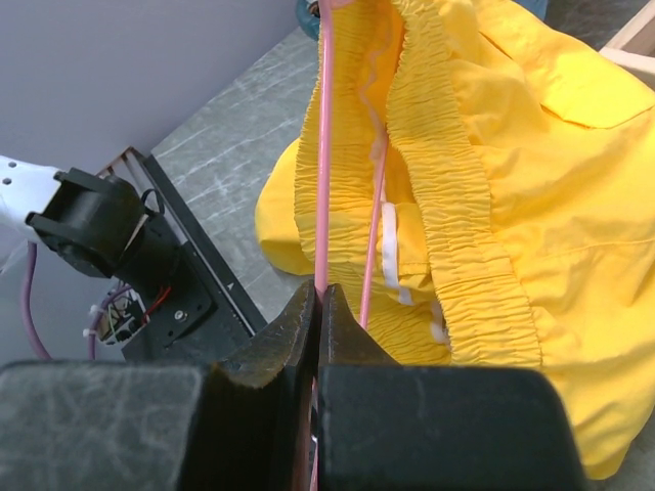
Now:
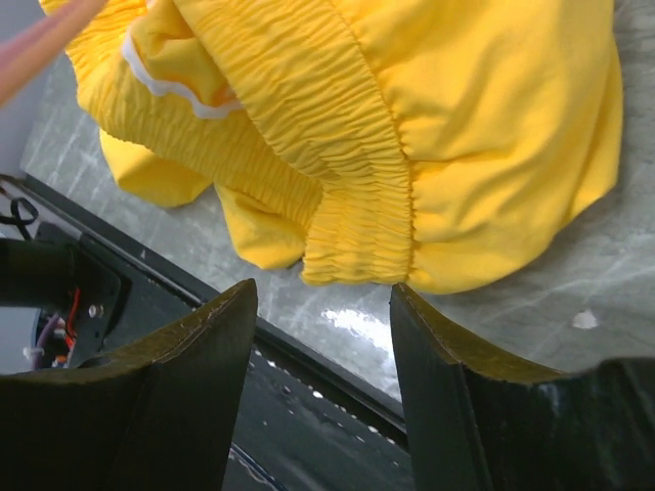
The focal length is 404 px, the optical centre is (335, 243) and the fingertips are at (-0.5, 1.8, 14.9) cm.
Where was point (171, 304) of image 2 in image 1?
[244, 344]
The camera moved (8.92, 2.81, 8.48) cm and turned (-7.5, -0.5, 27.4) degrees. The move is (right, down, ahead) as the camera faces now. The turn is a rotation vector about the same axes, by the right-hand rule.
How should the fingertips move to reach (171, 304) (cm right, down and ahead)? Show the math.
Match in image 1: (244, 344)
Lens distortion: small
Without the rotation = (244, 344) rotated by (7.5, 0.5, -27.4) degrees = (293, 320)
Disparity in x = 293 - 171 = 122 px
Pixels from centre = 293 - 335 = -42 px
Depth = (focal length * move right - pixels from centre * move ahead) / disparity = (404 * 8.92 - (-42) * 8.48) / 122 = (3603.68 - (-356.16)) / 122 = 3959.84 / 122 = 32.5 cm
Right of the camera = (x - centre x) * depth / focal length = (171 - 335) * 32.5 / 404 = -13.2 cm
Down from the camera = (y - centre y) * depth / focal length = (304 - 243) * 32.5 / 404 = 4.9 cm
Offset = (right, down, depth) - fingertips = (-13.2, 4.9, 32.5) - (-0.5, 1.8, 14.9) = (-12.7, 3.1, 17.6) cm
Would the fingertips close on that exact spot? no
